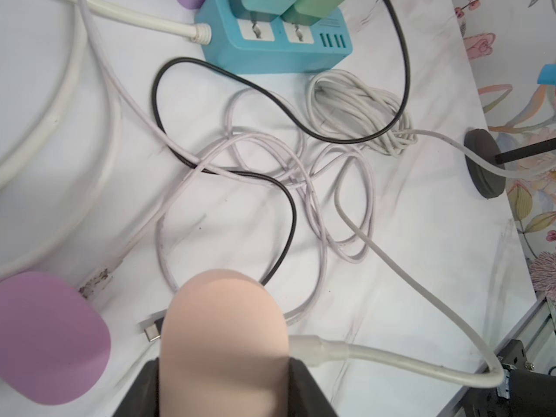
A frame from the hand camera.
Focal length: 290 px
Measured point to point, point <236, 208> and the black stand located at <489, 183> are 48.7 centimeters apart.
In the real scene, point <2, 414> and point <544, 368> are separated by 73.6 centimeters, point to point.
Point <3, 172> lies at a distance from point <501, 350> of about 61.5 centimeters.
The distance from the camera to point <501, 350> is 48.5 centimeters.
From the lens, the black stand located at <489, 183> is about 54.1 centimeters away.
The camera sees point <2, 414> at a depth of 11.1 centimeters.
Point <118, 20> lies at roughly 17.8 centimeters from the camera.
Point <404, 274> is at a depth of 34.5 centimeters.
